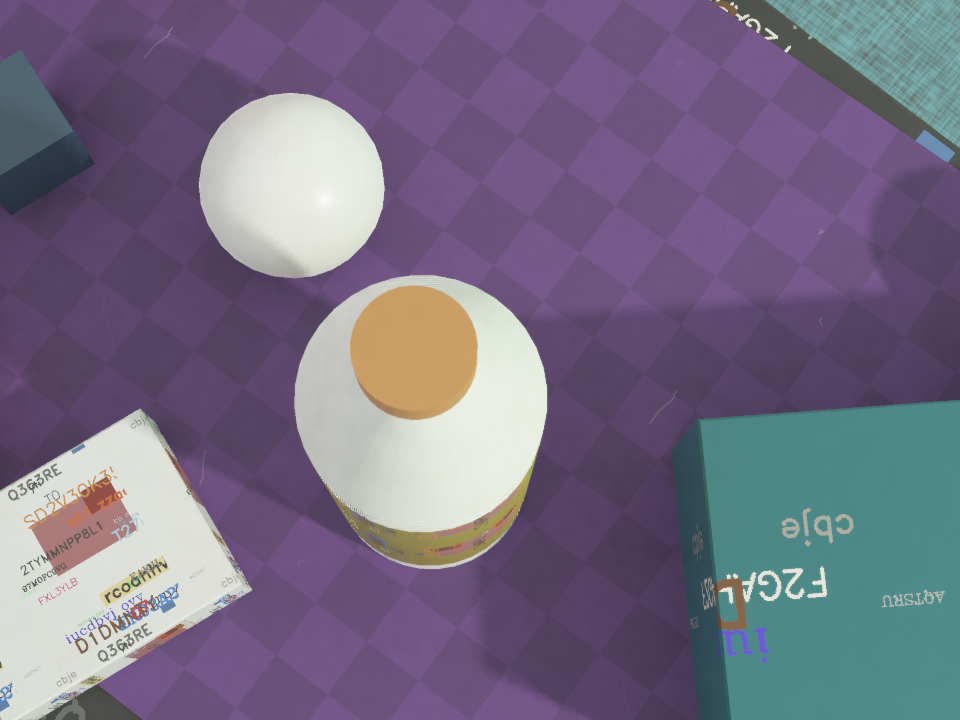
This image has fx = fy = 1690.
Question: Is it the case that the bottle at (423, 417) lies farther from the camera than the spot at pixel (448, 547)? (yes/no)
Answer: No

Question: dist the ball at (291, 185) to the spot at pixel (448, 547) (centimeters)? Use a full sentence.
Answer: The vector from the ball at (291, 185) to the spot at pixel (448, 547) has a length of 13.2 cm.

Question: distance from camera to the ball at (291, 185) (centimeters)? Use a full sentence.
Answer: In camera coordinates, the ball at (291, 185) has a depth of 56.0 cm.

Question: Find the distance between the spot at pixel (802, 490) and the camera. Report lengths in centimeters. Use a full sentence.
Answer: The z-distance from the camera to the spot at pixel (802, 490) is 53.4 cm.

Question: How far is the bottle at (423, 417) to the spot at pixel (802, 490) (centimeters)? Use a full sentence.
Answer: From the bottle at (423, 417) to the spot at pixel (802, 490) it is 17.8 cm.

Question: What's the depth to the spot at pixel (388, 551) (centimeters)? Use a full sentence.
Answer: The camera is separated from the spot at pixel (388, 551) by 56.0 cm.

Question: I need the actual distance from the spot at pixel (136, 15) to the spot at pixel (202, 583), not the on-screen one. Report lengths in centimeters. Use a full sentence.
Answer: The distance from the spot at pixel (136, 15) to the spot at pixel (202, 583) is 22.1 cm.

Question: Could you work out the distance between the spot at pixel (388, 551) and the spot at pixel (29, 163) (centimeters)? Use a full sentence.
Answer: As the crow flies, the spot at pixel (388, 551) to the spot at pixel (29, 163) is 18.7 cm.

